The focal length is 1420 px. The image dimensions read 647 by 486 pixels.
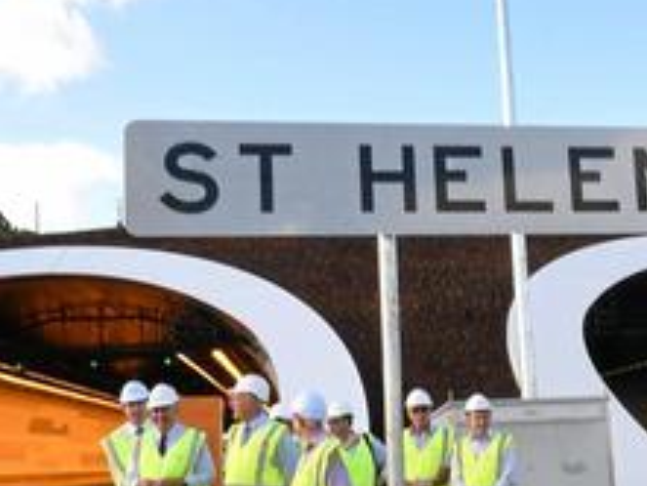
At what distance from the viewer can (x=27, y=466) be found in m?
71.1

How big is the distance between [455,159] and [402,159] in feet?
0.65

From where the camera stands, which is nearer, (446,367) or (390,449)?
(390,449)

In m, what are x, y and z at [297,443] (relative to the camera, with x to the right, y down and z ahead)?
(-0.18, 1.40, 10.04)

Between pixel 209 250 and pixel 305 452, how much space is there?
31122 mm

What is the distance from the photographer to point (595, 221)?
5.08 m

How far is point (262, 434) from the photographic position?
940cm

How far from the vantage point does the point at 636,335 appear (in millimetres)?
50852

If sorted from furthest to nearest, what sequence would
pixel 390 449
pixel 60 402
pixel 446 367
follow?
pixel 60 402, pixel 446 367, pixel 390 449

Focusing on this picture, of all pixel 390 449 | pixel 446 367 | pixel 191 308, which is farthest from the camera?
pixel 191 308

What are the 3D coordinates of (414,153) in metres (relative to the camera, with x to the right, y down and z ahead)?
(0.32, -0.32, 5.03)

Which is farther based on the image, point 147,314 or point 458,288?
point 147,314

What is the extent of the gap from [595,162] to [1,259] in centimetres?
3398

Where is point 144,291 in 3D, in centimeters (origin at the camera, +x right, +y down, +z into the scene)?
(-485, 131, 3951)

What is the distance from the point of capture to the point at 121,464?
10041 millimetres

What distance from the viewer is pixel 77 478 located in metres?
67.4

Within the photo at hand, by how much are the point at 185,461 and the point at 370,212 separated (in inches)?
197

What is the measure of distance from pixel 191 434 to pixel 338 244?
107 feet

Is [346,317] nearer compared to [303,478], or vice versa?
[303,478]

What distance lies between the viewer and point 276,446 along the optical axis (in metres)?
9.36

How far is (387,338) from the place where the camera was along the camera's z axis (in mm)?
4767

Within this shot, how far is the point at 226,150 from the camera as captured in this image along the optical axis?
4871 mm

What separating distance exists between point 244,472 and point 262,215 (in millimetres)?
4793
